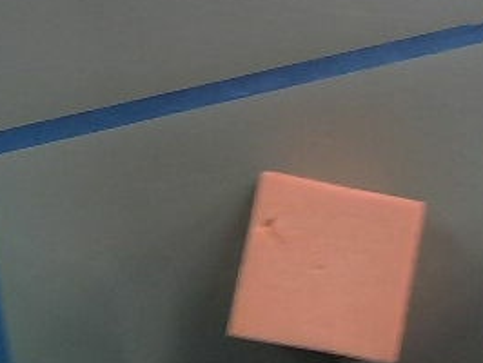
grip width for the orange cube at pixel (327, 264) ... 64 mm
